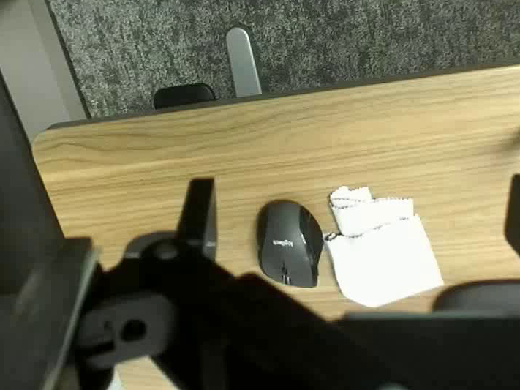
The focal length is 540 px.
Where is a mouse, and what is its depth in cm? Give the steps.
Pixel: (287, 241)
Endpoints: (256, 241), (323, 245)
Apparent span = √((323 − 256)² + (245 − 241)²) = 67 px
True span ≈ 7.0 cm
Distance from the camera = focal length × true span / apparent span = 540 × 7.0 / 67 = 56.4 cm
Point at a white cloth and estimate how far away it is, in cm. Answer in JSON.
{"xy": [385, 261], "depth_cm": 56.4}
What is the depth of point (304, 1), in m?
1.257
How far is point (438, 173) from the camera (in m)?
0.525
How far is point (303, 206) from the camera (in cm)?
56.9
